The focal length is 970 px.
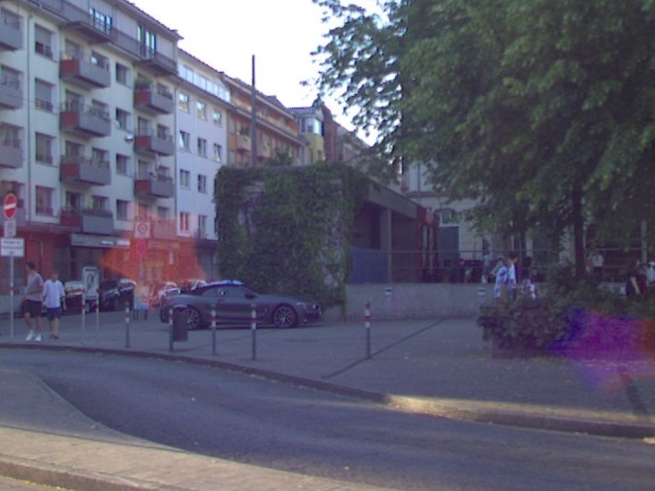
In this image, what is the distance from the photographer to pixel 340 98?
31828mm

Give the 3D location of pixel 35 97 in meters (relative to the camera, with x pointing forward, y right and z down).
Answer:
(50.72, -15.60, -7.70)

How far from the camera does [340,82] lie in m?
32.4

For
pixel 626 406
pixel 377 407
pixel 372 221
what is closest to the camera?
pixel 626 406

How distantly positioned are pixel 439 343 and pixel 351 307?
10.6m

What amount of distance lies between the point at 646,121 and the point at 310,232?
56.6 ft

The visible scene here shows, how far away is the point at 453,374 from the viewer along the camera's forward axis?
1428 cm

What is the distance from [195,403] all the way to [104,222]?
146ft

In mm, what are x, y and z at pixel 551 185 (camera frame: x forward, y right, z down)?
(15098, 3386, -876)

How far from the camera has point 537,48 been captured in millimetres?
15160

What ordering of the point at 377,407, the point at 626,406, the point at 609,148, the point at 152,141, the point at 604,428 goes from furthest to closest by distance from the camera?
1. the point at 152,141
2. the point at 609,148
3. the point at 377,407
4. the point at 626,406
5. the point at 604,428

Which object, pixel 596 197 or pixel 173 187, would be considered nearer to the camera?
pixel 596 197

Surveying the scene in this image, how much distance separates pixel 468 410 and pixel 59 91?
1822 inches

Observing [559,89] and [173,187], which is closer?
[559,89]

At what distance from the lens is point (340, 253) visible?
102ft

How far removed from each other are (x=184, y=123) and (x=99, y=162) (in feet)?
47.1

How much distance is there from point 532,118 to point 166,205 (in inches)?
2149

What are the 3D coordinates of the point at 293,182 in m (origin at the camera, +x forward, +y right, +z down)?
(31.48, -1.15, -1.98)

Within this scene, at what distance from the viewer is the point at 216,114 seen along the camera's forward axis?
79.6 metres

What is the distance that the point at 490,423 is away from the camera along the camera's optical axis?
1033 cm

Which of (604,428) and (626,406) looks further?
(626,406)

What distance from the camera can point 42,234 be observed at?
49.1 meters

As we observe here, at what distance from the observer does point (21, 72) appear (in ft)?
160
